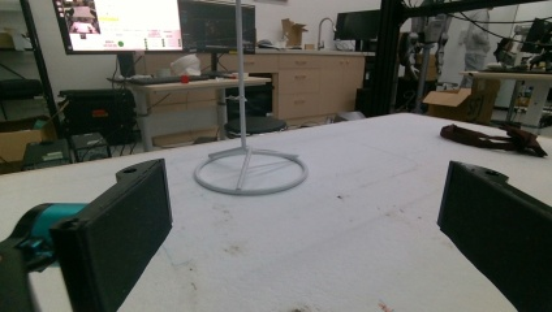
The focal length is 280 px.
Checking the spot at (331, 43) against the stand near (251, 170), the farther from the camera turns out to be the spot at (331, 43).
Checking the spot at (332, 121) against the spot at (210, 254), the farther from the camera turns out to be the spot at (332, 121).
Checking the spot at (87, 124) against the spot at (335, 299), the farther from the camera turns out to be the spot at (87, 124).
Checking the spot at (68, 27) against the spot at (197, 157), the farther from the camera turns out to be the spot at (68, 27).
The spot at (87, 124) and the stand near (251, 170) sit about 101.6 inches from each other.
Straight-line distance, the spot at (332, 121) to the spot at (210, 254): 98.6 inches.
